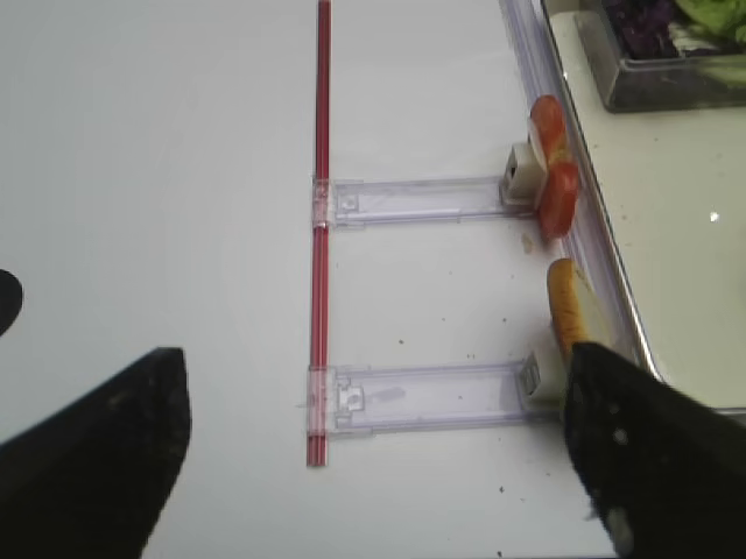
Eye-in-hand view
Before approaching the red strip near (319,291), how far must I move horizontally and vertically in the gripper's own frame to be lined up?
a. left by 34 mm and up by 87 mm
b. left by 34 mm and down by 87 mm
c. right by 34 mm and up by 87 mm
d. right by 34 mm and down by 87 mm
b. left by 34 mm and down by 87 mm
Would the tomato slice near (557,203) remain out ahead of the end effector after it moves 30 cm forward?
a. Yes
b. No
b. No
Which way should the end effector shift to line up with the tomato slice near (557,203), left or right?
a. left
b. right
b. right
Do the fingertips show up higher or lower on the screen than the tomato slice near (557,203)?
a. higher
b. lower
b. lower
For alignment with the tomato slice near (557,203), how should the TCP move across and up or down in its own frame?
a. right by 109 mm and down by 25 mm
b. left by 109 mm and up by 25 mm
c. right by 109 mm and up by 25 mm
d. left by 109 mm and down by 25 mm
a. right by 109 mm and down by 25 mm
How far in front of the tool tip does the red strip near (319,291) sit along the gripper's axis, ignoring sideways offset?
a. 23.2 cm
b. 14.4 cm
a. 23.2 cm
